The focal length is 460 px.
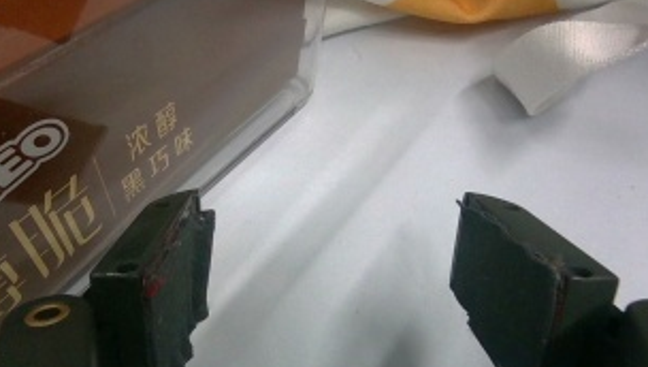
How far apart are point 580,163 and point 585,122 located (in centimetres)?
2.2

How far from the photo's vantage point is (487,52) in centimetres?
19.8

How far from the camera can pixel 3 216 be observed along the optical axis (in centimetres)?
7.7

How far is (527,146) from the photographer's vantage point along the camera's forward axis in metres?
0.165

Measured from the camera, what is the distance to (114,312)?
0.060 meters

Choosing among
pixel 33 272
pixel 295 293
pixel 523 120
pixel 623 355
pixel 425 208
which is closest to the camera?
pixel 623 355

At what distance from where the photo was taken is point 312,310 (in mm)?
115

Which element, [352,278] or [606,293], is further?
[352,278]

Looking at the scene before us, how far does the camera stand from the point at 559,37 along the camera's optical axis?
0.474ft

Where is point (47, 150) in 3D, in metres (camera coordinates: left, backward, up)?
(0.050, -0.080, 0.006)

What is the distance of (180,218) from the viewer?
0.079m

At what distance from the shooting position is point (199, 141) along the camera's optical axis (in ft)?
0.409

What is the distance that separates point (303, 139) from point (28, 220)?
0.290 feet

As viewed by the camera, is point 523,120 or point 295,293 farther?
point 523,120

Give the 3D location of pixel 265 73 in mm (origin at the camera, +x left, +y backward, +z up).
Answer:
(18, -139, 33)

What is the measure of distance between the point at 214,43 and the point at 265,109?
4.0 centimetres

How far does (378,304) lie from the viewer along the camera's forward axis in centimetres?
11.9

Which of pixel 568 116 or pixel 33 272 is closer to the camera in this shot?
pixel 33 272

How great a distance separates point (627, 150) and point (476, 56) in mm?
65

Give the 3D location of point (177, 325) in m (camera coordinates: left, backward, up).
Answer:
(0.024, -0.072, -0.023)

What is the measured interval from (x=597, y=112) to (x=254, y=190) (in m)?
0.134

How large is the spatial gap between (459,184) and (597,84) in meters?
0.089

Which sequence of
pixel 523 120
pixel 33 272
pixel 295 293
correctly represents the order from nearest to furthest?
pixel 33 272 → pixel 295 293 → pixel 523 120
